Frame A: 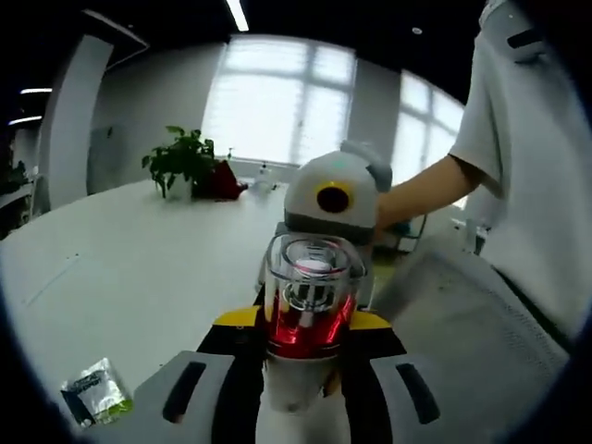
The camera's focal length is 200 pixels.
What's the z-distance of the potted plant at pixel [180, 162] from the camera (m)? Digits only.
0.70
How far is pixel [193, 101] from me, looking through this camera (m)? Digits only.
1.90
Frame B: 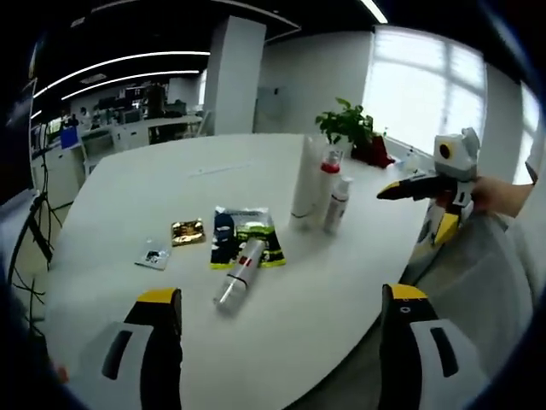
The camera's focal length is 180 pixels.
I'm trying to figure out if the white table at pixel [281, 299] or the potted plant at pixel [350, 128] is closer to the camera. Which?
white table
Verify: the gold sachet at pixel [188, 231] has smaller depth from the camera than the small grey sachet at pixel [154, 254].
No
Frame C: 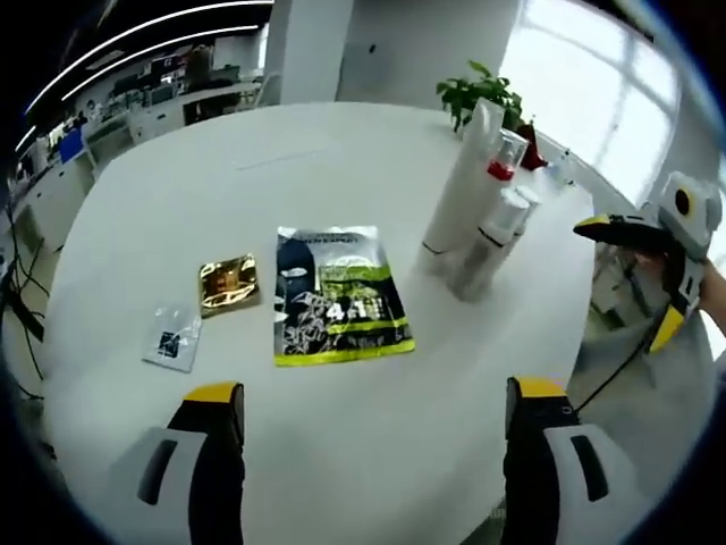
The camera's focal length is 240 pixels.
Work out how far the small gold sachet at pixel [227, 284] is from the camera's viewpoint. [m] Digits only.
0.21
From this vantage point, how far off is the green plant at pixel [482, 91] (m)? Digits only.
0.63
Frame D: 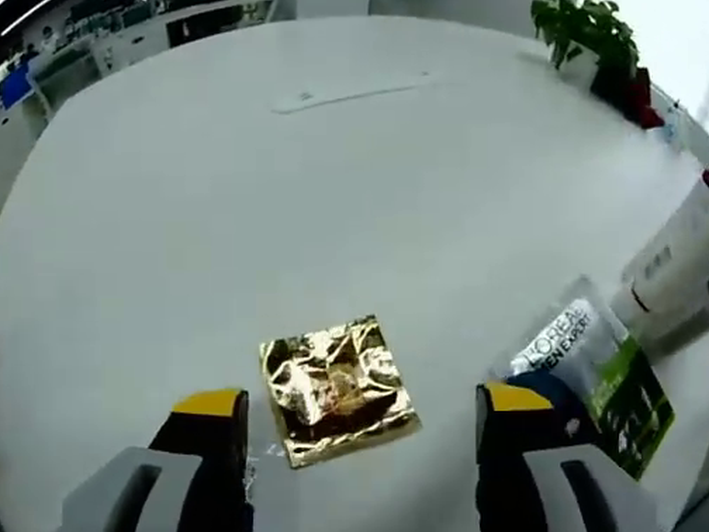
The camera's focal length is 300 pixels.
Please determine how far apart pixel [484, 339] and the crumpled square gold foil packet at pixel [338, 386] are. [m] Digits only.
0.08
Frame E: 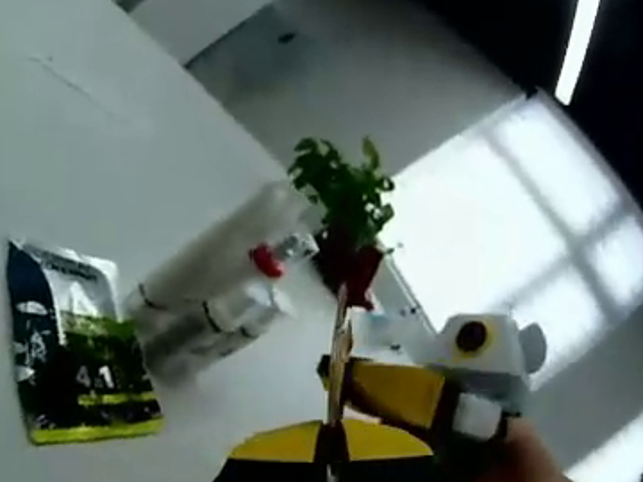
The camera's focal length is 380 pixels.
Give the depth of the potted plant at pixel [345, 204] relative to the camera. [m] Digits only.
1.05
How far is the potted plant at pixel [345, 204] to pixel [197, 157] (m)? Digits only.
0.46
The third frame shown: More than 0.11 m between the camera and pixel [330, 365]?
Yes
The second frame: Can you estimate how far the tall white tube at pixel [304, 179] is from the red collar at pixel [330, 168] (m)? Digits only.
0.06
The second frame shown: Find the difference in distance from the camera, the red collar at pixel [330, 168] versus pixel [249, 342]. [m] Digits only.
0.16
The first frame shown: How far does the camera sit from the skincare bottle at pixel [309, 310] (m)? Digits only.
0.07
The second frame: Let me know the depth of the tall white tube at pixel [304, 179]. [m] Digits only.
0.31
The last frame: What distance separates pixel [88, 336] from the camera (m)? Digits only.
0.24
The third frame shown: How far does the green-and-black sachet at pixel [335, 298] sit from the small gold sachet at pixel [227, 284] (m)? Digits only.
0.11
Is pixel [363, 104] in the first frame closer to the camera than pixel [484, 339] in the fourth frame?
No
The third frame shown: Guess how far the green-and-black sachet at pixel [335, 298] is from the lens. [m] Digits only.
0.22
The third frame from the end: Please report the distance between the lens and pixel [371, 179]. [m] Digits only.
0.39
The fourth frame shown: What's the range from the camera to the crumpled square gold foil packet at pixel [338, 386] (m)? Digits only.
0.14
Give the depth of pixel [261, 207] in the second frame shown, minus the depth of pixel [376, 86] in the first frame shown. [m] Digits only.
-1.57
